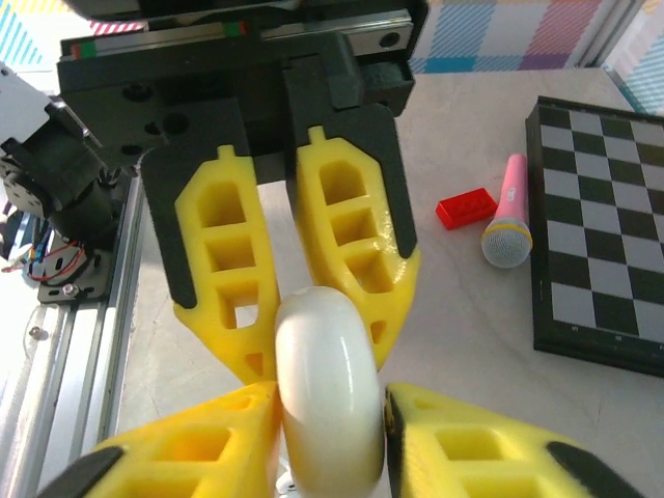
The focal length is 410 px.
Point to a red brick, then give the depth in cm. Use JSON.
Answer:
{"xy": [464, 209], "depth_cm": 47.6}

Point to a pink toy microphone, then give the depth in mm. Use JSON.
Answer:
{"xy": [508, 214], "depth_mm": 452}

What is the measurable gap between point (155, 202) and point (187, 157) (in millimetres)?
13

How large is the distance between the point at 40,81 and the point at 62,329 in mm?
426

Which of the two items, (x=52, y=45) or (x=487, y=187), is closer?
(x=487, y=187)

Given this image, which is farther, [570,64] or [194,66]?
[570,64]

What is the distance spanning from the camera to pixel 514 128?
58.5 centimetres

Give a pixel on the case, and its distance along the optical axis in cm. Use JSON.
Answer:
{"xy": [326, 362], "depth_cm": 7.7}

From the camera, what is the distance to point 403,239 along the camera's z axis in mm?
104

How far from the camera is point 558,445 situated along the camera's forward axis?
0.205ft

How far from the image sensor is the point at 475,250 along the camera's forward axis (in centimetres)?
47.2

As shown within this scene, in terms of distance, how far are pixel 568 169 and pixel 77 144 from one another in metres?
0.532

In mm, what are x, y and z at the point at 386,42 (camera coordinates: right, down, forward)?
(17, -60, 116)

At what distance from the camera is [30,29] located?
0.584 meters

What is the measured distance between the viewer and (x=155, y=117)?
4.35 inches

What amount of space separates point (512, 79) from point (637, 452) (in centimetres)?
53.6

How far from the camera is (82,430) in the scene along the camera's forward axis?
14.10 inches

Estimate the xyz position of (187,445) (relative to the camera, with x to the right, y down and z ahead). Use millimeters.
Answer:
(-25, 34, 71)

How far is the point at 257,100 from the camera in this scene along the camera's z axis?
110 mm

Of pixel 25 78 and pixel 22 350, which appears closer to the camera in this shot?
pixel 22 350
